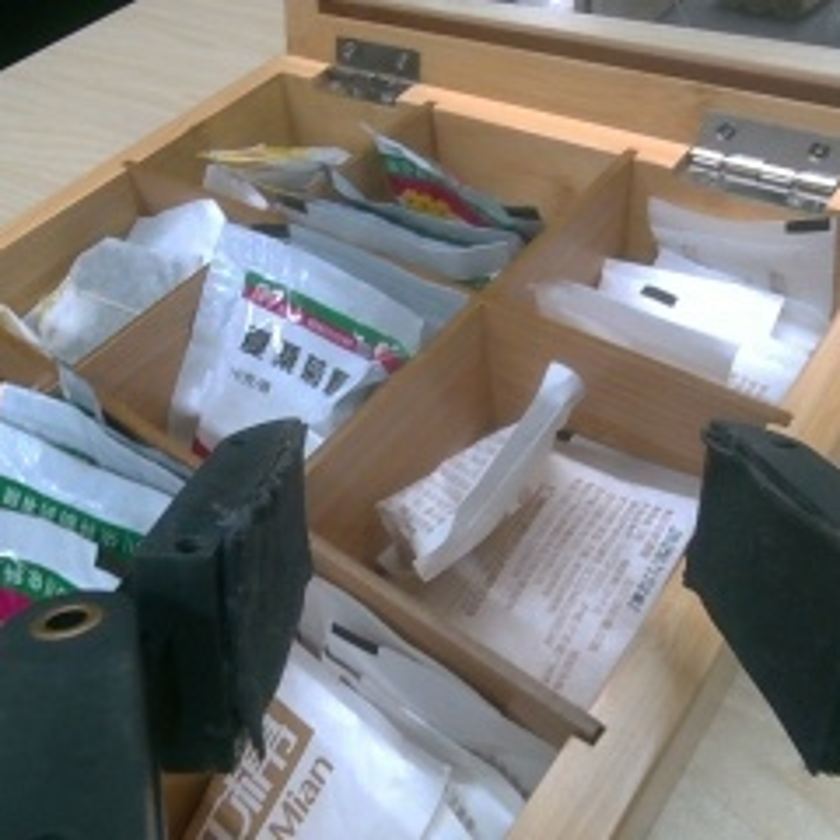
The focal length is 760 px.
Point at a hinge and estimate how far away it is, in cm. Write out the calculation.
Position in the image: (764, 162)
Edges: (759, 198), (774, 126)
Apparent size = √((774 − 759)² + (198 − 126)²) = 74 px
Physical size ≈ 1.9 cm
Depth = focal length × physical size ÷ apparent size = 760 × 1.9 ÷ 74 = 19.5 cm
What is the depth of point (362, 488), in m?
0.164
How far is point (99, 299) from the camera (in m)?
0.217
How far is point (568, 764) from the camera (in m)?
0.107
